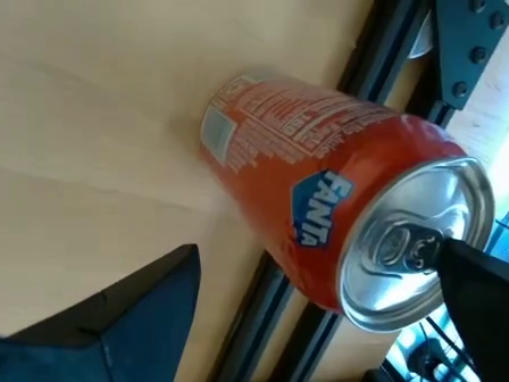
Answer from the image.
In camera coordinates, the Fanta can has a depth of 0.092 m.
Side to side, the width of the Fanta can is about 0.055 m.
